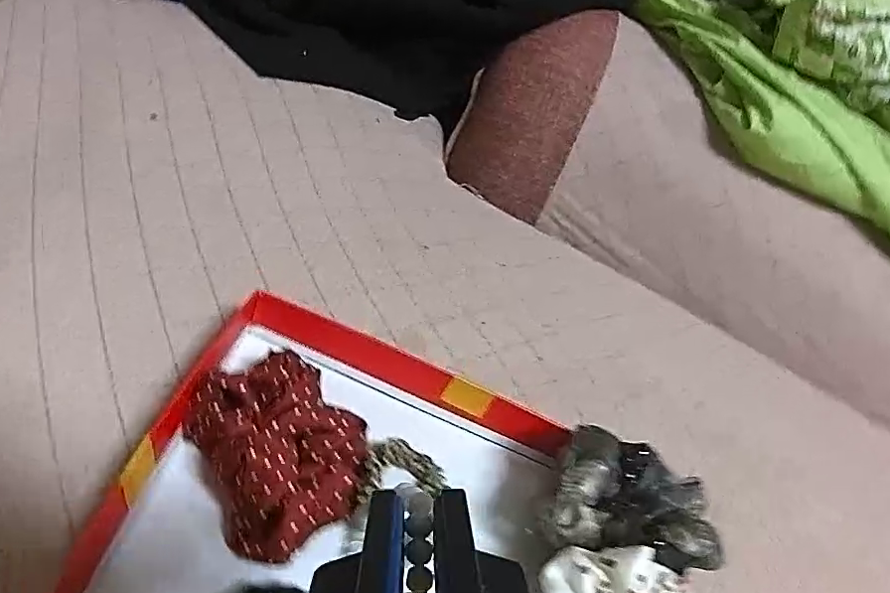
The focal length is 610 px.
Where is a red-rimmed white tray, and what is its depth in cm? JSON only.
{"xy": [151, 566], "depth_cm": 21.5}
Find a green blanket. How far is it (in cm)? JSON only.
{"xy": [840, 91], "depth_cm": 52.1}
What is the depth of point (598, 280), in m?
0.548
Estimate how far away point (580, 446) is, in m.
0.298
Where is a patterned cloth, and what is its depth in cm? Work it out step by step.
Location: (283, 455)
Endpoints: (250, 368), (315, 530)
Span in the image = √((315 - 250)² + (530 - 368)²) = 175 px
Actual span ≈ 7.6 cm
Distance = focal length × actual span / span in the image = 610 × 7.6 / 175 = 26.5 cm
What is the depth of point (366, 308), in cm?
38.7
